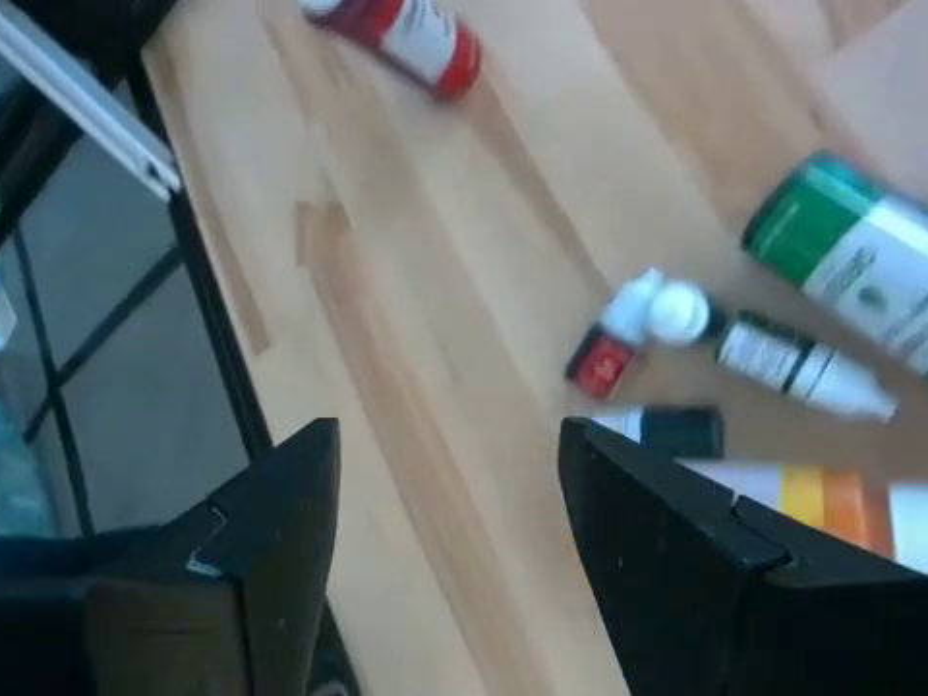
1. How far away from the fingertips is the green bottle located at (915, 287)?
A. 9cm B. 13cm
B.
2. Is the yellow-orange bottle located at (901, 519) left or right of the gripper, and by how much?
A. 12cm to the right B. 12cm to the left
A.
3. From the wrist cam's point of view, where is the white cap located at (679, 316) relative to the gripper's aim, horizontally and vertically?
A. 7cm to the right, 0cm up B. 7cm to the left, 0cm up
A.
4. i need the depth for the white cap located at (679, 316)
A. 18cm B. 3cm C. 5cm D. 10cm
A.
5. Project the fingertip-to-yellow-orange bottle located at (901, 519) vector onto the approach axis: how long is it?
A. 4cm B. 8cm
A.
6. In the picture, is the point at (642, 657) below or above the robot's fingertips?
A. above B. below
B.
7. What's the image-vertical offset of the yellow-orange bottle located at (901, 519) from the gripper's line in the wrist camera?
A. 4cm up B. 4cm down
B.
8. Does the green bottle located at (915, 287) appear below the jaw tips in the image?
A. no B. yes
A.
